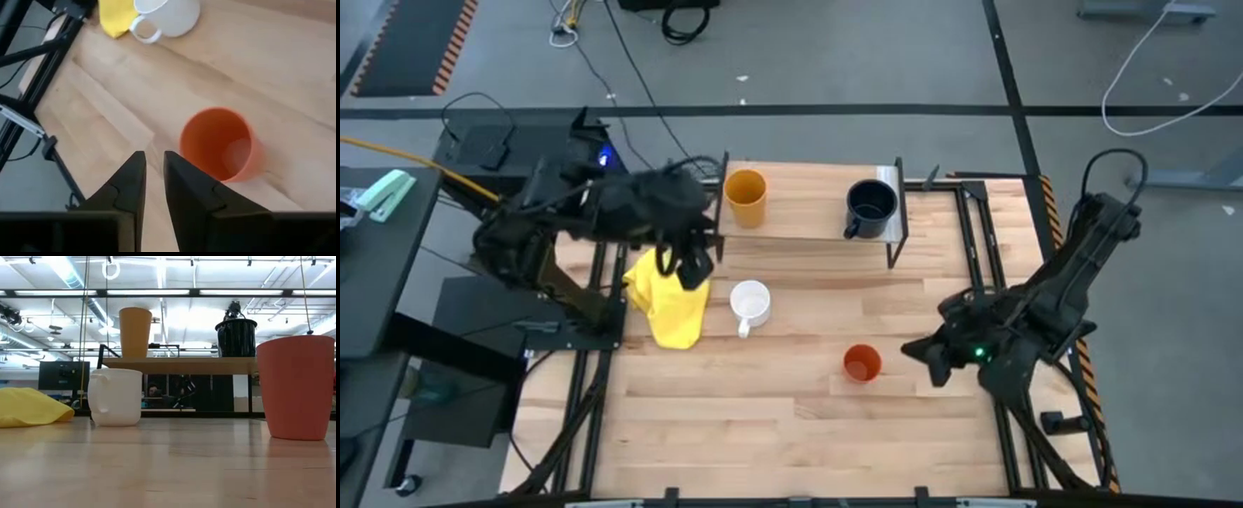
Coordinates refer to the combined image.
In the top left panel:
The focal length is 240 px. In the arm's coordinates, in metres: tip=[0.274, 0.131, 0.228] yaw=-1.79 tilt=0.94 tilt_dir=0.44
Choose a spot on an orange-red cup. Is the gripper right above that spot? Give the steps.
Orange-red cup: at (220, 145)
Spot straight below the gripper: (273, 187)
Offset right in the image ≈ -0.051 m
Offset up in the image ≈ 0.055 m
Image right, in the arm's axes = (cos(yaw), sin(yaw)) = (cos(-1.79), sin(-1.79)) = (-0.217, -0.976)
Image up, in the arm's axes = (-sin(yaw), cos(yaw)) = (0.976, -0.217)
Move = offset right × image right + offset up × image up = -0.051 × (-0.217, -0.976) + 0.055 × (0.976, -0.217) = (0.065, 0.038) m
Target = tip + move = (0.274, 0.131) + (0.065, 0.038) = (0.339, 0.169) m
Length of the move = √(0.065² + 0.038²) = 0.075 m
Lined up (within 0.02 m)? 0.075 ≥ 0.02, so no
